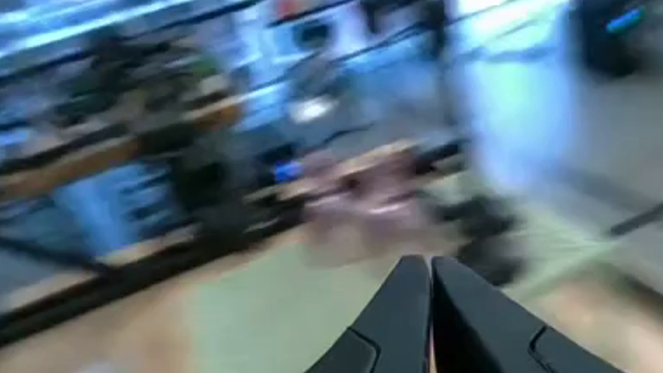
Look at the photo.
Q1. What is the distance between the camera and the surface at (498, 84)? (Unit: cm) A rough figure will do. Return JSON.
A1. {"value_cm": 379}

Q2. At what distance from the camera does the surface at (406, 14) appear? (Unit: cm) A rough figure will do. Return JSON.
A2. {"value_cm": 392}

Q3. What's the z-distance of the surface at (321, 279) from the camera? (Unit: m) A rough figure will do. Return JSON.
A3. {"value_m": 0.49}

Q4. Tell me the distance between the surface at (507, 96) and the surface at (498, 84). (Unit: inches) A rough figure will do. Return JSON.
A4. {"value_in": 11}

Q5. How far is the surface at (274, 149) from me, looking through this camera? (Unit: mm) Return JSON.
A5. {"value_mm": 2602}

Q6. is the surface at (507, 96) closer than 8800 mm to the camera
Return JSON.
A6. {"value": true}

